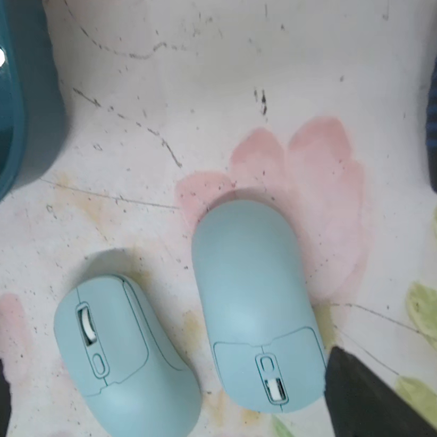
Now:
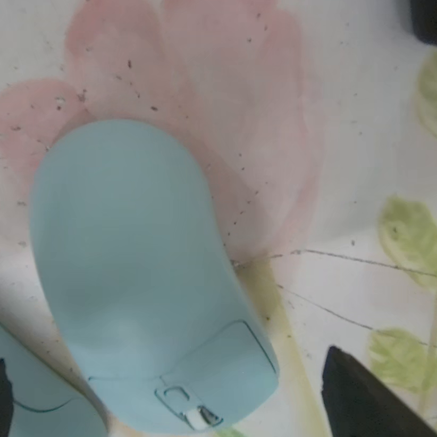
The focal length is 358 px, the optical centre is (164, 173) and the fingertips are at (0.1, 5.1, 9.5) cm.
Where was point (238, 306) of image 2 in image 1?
[310, 320]
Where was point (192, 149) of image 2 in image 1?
[291, 225]
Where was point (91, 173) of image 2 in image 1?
[235, 227]
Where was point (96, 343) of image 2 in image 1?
[226, 319]
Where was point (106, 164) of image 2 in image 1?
[244, 223]
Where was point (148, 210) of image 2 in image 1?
[265, 252]
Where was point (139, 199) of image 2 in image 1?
[261, 245]
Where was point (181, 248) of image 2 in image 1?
[281, 277]
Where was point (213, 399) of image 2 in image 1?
[286, 377]
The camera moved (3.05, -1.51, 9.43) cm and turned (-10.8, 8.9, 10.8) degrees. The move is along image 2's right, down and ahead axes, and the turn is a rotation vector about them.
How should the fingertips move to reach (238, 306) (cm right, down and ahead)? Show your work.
Same point in image 1: (310, 320)
Lens distortion: small, but non-square pixels can throw off triangulation
Depth by eye ≈ 10.2 cm
Right of the camera ≈ 2.1 cm
Down from the camera ≈ 3.5 cm
Offset = (right, down, depth) − fingertips = (2.1, 3.5, 10.2) − (0.1, 5.1, 9.5) = (2.0, -1.6, 0.7) cm
Between the fingers? maybe
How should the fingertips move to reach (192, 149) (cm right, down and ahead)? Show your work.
Same point in image 1: (291, 225)
Lens distortion: small
Corrected for the turn = (291, 225) rotated by (10.8, -8.9, -10.8) degrees = (232, 138)
Disparity in x = 232 − 192 = 40 px
Pixels from centre = 232 − 164 = 68 px
Depth = (focal length × move right − pixels from centre × move ahead) / disparity = (358 × 3.05 − 68 × 9.43) / 40 = (1091.9 − 641.24) / 40 = 450.66 / 40 = 11.3 cm
Right of the camera = (x − centre x) × depth / focal length = (192 − 164) × 11.3 / 358 = 0.9 cm
Down from the camera = (y − centre y) × depth / focal length = (149 − 173) × 11.3 / 358 = -0.8 cm
Offset = (right, down, depth) − fingertips = (0.9, -0.8, 11.3) − (0.1, 5.1, 9.5) = (0.8, -5.9, 1.8) cm
Between the fingers? no
